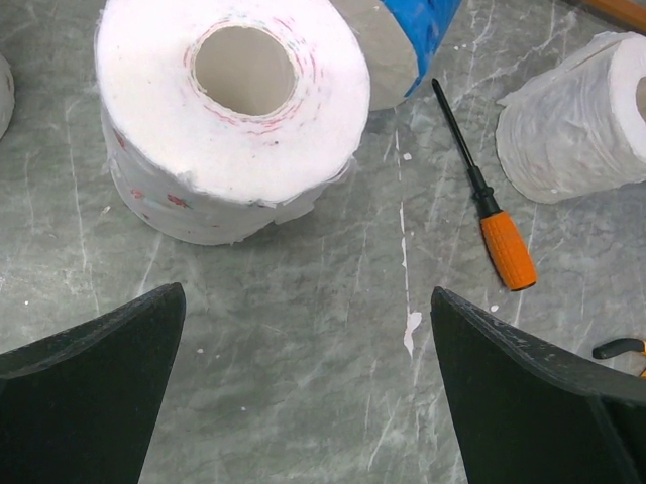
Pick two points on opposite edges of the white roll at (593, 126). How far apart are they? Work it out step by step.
Actual span ≈ 10.6 cm
Endpoints: (576, 52), (608, 189)
Span in the image = √((608 − 576)² + (189 − 52)²) = 141 px
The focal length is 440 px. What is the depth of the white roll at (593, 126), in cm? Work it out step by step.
Distance from the camera = focal length × actual span ÷ span in the image = 440 × 10.6 ÷ 141 = 33.1 cm
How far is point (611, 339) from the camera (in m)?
0.409
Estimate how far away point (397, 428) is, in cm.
30.6
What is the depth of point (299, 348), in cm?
28.6
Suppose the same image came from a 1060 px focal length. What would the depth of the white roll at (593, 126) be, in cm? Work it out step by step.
Distance from the camera = focal length × actual span ÷ span in the image = 1060 × 10.6 ÷ 141 = 79.7 cm
